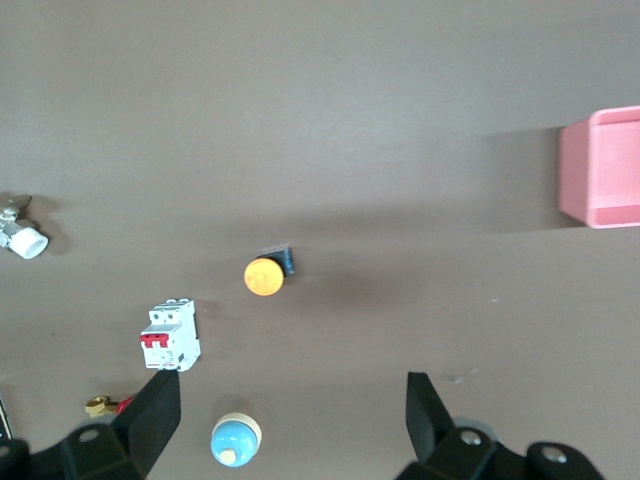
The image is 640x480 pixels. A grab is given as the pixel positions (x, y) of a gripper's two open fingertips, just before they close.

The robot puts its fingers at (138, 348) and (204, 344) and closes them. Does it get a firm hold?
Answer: Yes

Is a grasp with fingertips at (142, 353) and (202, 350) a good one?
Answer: Yes

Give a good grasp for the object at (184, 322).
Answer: [[141, 323], [200, 349]]

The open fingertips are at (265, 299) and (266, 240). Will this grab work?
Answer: Yes

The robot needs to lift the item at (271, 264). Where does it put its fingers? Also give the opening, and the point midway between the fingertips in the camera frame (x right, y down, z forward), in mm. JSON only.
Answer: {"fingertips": [[248, 252], [290, 287]], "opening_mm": 60, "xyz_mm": [-58, 31, 422]}

